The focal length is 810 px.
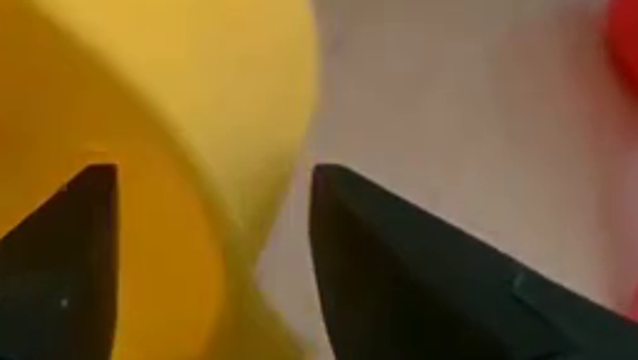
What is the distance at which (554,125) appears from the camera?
23.9 centimetres

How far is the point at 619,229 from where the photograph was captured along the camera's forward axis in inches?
9.31

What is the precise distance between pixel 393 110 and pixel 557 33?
3.11 inches

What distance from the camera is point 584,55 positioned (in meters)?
0.26

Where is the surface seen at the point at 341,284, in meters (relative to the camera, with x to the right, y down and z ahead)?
(0.002, 0.012, 0.101)

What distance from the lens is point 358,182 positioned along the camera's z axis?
10.9cm

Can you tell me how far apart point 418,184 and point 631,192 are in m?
0.08

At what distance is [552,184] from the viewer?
228 millimetres

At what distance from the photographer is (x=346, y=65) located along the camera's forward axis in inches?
7.93

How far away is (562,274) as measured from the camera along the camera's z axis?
217 mm

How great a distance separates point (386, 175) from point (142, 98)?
11.3cm

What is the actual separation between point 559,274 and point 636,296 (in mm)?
19

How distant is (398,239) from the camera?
92 mm

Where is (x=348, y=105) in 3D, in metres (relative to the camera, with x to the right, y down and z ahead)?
(0.006, -0.018, 0.197)

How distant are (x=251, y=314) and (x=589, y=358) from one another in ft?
0.15

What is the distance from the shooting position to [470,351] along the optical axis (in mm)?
73

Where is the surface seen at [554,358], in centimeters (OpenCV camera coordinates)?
(1.8, 1.3, 6.9)

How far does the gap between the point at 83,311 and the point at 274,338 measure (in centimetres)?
3.5
